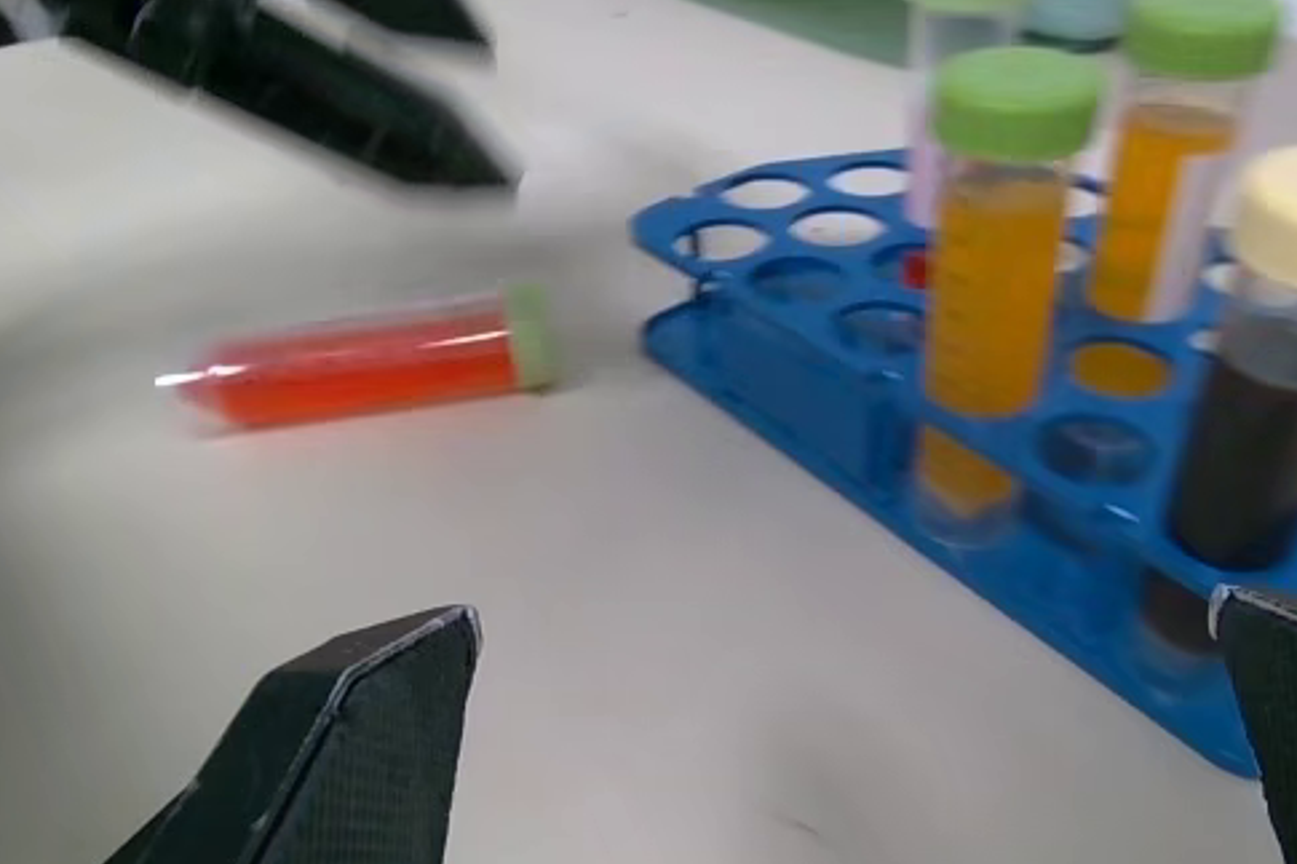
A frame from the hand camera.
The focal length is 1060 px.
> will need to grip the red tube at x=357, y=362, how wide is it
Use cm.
2.8
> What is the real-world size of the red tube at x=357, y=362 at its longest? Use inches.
4.2
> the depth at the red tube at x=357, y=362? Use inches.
12.4
